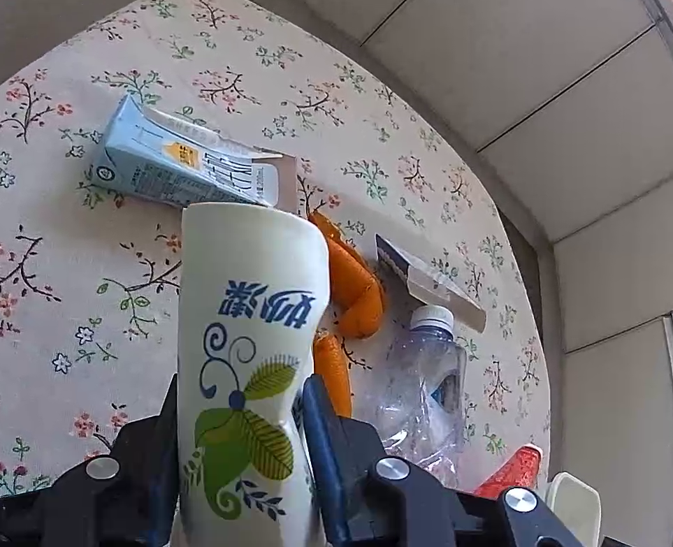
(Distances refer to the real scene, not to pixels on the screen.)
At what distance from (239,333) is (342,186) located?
0.859 feet

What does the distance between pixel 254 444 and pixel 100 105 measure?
24.6 cm

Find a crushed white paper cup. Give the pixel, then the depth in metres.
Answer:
(251, 358), 0.085 metres

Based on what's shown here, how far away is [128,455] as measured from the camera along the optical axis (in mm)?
75

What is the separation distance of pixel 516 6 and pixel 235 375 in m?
0.982

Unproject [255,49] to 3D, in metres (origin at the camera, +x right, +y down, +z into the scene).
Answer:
(-0.065, -0.204, 0.350)

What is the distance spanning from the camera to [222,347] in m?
0.085

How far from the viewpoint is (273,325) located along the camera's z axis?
0.088 m

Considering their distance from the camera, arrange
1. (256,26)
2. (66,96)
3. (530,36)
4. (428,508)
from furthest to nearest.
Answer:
(530,36), (256,26), (66,96), (428,508)

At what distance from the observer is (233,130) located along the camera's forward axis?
0.289 metres

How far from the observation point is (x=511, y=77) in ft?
2.882

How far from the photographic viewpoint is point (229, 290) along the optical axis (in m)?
0.088

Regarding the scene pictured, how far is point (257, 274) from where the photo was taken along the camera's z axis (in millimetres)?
89

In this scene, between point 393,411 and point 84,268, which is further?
point 393,411

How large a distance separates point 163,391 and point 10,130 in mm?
175

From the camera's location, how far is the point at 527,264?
1.209 meters

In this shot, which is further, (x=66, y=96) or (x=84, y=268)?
(x=66, y=96)

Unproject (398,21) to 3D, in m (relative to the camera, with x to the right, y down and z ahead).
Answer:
(0.164, -0.558, 0.844)
